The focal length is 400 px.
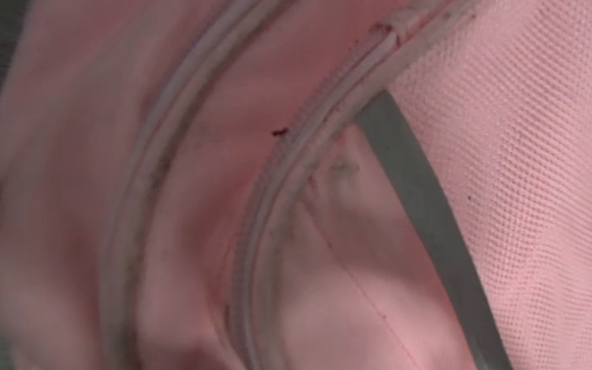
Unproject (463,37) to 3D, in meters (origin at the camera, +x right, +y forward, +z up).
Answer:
(0.038, 0.084, 0.031)

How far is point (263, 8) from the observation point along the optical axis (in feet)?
0.302

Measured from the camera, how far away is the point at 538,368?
0.116 m

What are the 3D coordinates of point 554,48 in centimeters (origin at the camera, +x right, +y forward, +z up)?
(6.8, 9.2, 3.4)

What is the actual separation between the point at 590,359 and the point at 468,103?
0.110 metres

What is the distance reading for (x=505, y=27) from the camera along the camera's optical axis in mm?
86

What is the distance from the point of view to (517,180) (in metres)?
0.099

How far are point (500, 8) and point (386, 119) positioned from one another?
0.123ft

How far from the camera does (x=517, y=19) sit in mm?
87

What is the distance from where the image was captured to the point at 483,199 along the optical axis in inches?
3.82

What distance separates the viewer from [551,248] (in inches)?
4.30

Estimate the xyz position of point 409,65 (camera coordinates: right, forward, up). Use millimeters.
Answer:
(25, 83, 24)

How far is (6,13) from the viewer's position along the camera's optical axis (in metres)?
0.143

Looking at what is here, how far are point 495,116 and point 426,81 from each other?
0.023 metres

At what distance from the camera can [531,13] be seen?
0.087m
